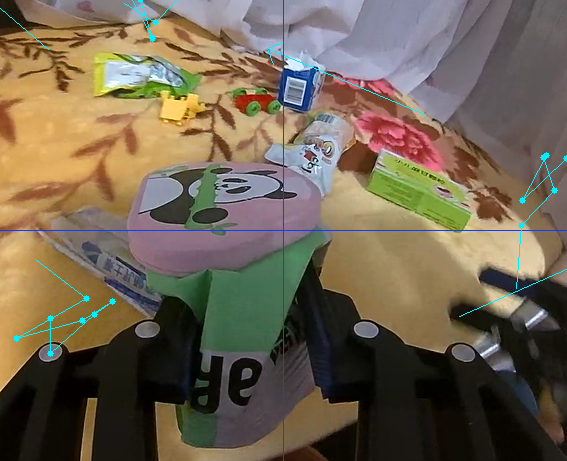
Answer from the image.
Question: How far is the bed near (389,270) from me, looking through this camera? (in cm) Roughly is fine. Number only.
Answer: 27

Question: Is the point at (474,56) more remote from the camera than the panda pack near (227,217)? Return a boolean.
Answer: true

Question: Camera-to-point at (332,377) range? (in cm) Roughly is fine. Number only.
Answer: 7

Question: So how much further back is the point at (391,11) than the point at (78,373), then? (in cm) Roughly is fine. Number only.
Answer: 54

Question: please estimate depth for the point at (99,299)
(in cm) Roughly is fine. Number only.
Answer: 16

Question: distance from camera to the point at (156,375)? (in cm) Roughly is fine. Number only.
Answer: 7

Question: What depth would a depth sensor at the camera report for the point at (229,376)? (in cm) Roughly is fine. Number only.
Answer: 9

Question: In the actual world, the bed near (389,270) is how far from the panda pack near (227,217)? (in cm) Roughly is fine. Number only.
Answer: 21

